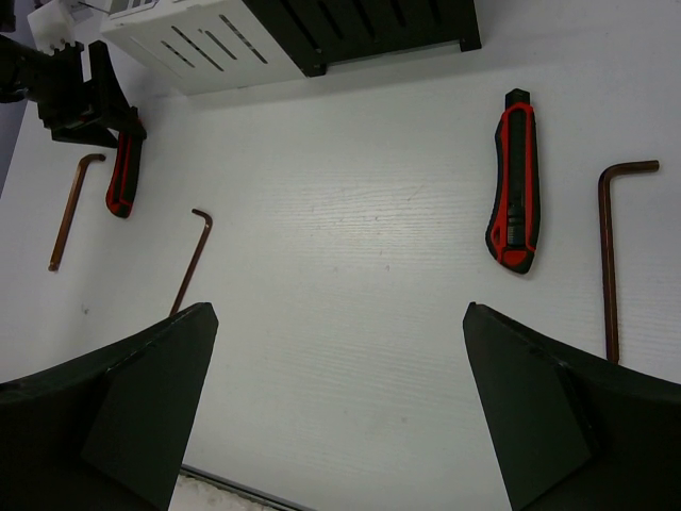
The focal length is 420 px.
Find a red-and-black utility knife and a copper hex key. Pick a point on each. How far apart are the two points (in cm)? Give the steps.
Red-and-black utility knife: at (513, 181), depth ≈ 33.9 cm
Copper hex key: at (609, 257), depth ≈ 31.1 cm
Difference across the image ≈ 8.6 cm
Depth difference = 33.9 − 31.1 = 2.8 cm
Straight-line distance = √(difference across the image² + depth difference²) = √(8.6² + 2.8²) = 9.0 cm
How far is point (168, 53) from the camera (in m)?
0.465
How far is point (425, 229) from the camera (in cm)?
38.0
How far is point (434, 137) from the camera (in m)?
0.395
